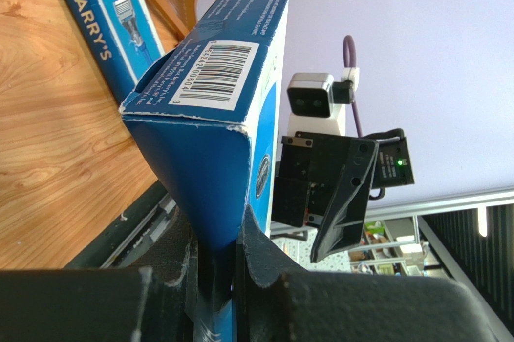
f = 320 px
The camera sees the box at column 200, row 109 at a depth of seven centimetres.
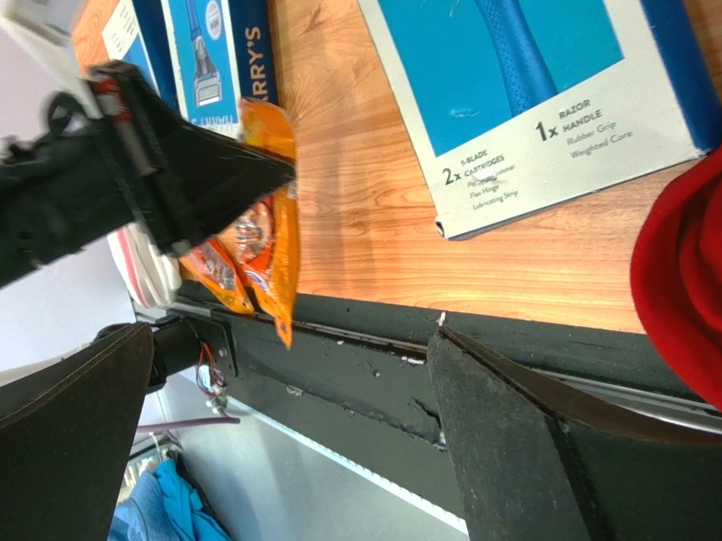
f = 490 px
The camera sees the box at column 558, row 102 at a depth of nineteen centimetres.
